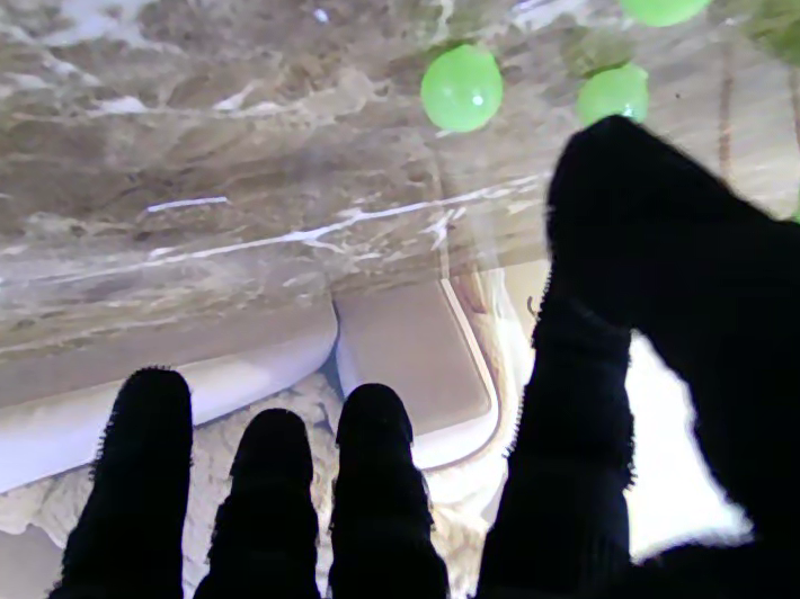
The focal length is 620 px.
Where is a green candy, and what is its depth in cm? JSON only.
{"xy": [461, 90], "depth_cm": 15.1}
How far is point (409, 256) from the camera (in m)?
0.344
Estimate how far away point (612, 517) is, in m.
0.097
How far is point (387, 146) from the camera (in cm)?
19.8
